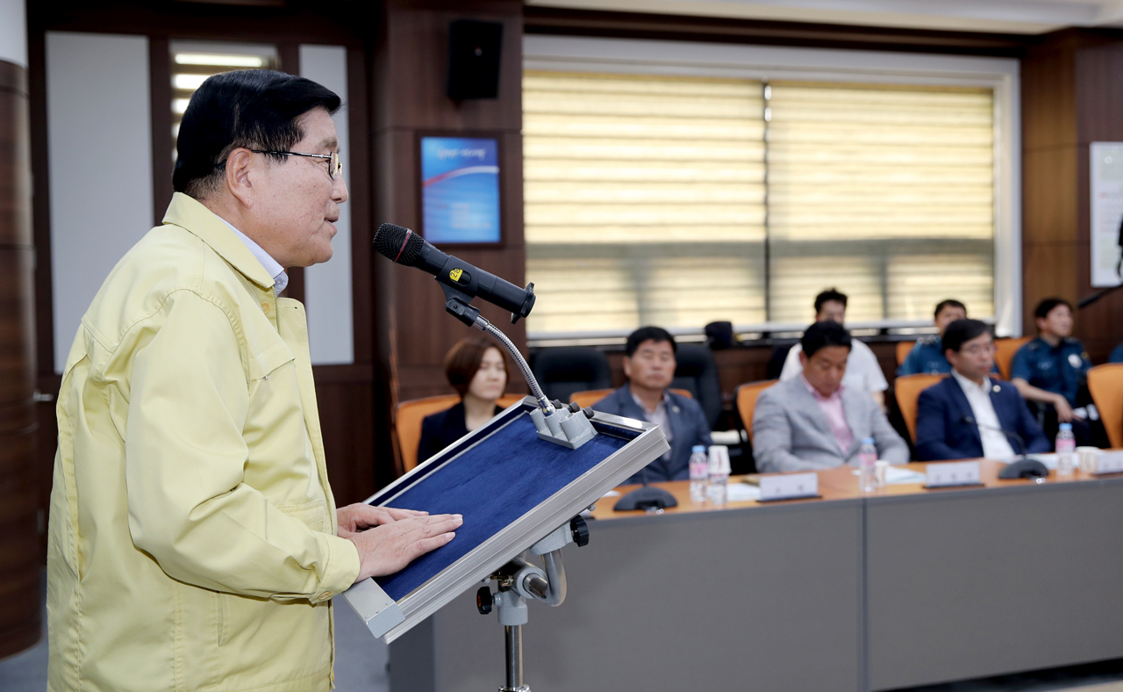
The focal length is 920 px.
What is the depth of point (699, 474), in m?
2.873
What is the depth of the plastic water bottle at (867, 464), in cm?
295.3
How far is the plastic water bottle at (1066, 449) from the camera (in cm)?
315.6
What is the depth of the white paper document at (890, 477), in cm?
298.2
